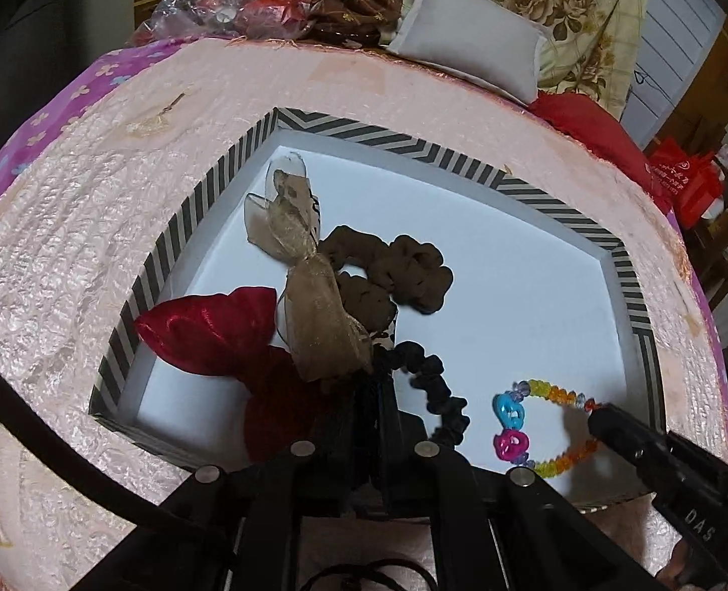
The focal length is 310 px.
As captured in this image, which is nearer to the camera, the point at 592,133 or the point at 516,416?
the point at 516,416

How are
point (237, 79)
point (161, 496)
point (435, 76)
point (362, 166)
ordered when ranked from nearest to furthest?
point (161, 496)
point (362, 166)
point (237, 79)
point (435, 76)

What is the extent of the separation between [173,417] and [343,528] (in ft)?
0.30

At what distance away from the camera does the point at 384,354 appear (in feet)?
0.44

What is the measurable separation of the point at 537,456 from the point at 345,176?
22.4 centimetres

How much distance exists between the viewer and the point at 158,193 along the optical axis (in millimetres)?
181

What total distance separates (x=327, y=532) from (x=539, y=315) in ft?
0.61

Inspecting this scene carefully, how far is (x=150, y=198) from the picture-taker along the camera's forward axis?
0.18m

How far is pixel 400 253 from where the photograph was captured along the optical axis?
16.0 centimetres

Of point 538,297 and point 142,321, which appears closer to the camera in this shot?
point 142,321

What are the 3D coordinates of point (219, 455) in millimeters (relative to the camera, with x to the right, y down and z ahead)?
(-64, 69, 111)

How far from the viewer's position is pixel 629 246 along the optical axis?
300 mm

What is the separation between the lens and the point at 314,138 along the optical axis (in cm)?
21.2

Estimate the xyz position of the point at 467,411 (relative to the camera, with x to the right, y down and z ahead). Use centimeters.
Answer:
(5.3, 6.0, 14.6)

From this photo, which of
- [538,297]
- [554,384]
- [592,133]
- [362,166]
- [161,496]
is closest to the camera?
[161,496]

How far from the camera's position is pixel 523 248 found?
21.9cm

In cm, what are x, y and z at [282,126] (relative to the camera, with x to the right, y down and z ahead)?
(-6.2, -12.9, 20.5)

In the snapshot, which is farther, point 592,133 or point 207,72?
point 592,133

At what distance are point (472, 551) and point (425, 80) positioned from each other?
1.745ft

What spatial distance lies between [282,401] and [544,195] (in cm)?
23.9

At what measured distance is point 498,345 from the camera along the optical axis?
0.556 feet

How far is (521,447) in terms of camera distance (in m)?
0.14

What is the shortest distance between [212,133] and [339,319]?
23.1 cm
